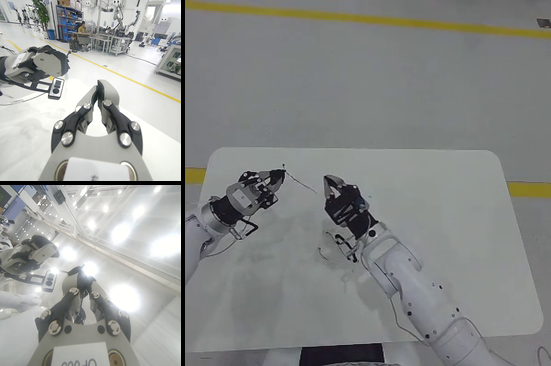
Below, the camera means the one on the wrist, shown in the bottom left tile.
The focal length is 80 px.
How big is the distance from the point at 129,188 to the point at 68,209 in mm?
3612

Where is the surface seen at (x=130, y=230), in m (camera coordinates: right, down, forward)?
(2.036, -2.357, 4.090)

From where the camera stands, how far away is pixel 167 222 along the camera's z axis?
340.4 centimetres

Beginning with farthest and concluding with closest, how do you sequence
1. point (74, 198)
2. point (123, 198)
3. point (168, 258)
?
point (74, 198) → point (123, 198) → point (168, 258)

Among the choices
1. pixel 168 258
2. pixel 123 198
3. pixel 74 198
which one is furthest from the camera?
pixel 74 198

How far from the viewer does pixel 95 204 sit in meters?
5.199

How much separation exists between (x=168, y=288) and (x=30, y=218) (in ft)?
33.503

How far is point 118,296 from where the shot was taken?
171.09 inches

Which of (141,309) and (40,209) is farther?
(40,209)

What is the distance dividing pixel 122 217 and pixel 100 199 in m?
2.246

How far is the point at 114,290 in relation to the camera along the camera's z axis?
4.441 meters

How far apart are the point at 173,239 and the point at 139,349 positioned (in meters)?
5.058

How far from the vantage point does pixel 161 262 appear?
346.3cm

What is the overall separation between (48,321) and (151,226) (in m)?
5.135

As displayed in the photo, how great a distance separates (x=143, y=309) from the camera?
3.890m

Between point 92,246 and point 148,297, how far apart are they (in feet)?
14.007

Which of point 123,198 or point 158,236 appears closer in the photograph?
point 158,236

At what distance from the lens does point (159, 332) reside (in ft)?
11.576

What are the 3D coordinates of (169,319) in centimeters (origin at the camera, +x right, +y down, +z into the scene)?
(331.0, 184.7, 344.9)

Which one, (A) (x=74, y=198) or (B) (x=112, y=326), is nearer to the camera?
(B) (x=112, y=326)

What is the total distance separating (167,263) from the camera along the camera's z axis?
3.376 m

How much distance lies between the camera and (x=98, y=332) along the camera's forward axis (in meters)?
0.062

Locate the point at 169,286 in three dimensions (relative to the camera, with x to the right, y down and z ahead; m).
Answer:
(3.404, 0.478, 3.529)
